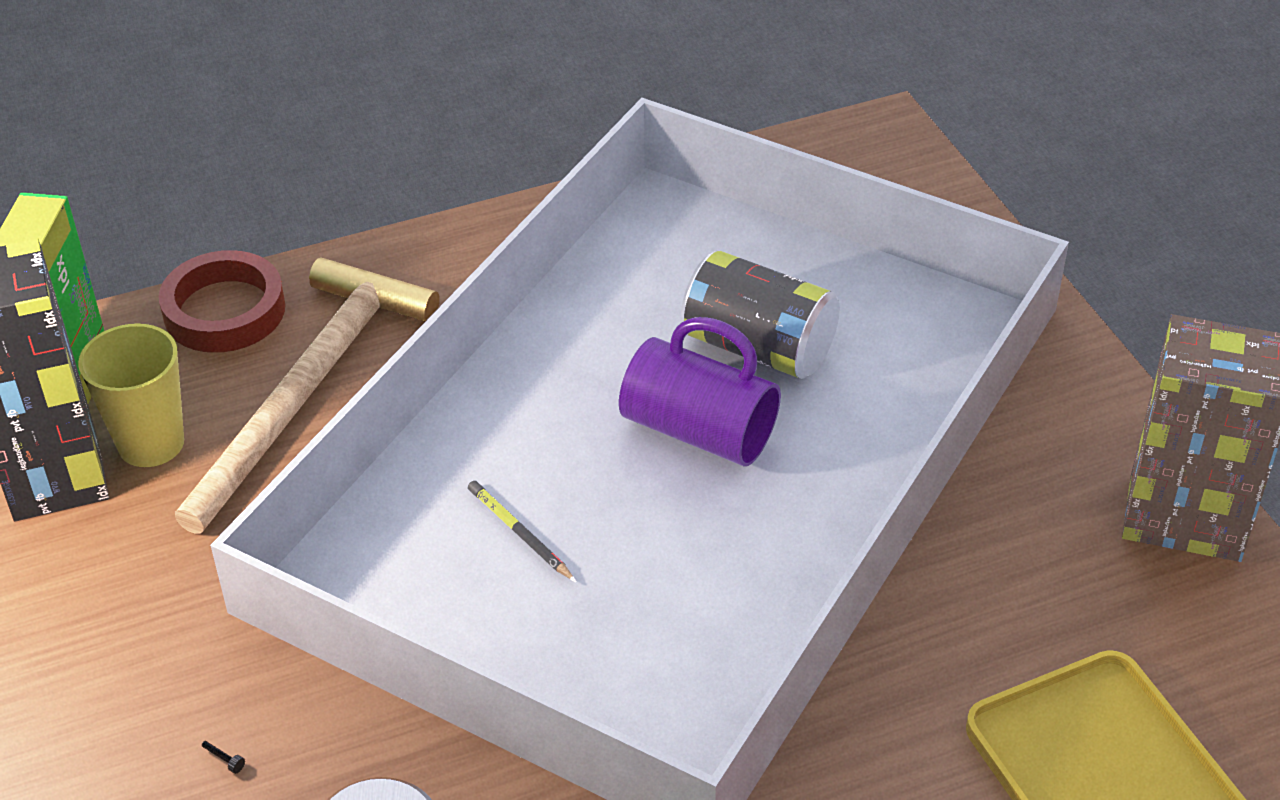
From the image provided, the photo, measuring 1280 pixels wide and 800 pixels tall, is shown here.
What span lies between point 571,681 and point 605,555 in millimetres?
117

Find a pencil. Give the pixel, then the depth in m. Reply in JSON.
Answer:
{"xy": [519, 529], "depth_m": 1.446}

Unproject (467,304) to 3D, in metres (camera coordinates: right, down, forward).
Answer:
(-0.138, -0.076, 1.553)

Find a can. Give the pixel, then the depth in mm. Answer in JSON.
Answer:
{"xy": [763, 312], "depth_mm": 1529}

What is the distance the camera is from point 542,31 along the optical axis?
3.045 metres

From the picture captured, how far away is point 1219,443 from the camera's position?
1357 millimetres

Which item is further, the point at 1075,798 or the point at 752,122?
the point at 752,122

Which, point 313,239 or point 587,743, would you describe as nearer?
point 587,743

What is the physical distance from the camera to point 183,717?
4.402 feet

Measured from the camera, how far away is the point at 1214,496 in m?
1.393

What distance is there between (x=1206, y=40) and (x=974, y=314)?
62.61 inches

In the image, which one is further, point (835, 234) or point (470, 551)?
point (835, 234)

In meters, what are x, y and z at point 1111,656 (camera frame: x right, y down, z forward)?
(0.329, 0.179, 1.358)

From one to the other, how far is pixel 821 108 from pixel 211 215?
905 millimetres

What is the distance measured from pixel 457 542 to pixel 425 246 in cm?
34.7

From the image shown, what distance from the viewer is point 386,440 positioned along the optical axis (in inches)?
59.62

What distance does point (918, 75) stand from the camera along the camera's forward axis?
2954mm

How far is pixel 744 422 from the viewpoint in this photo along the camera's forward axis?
1.454 m

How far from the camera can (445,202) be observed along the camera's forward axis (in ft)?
9.016
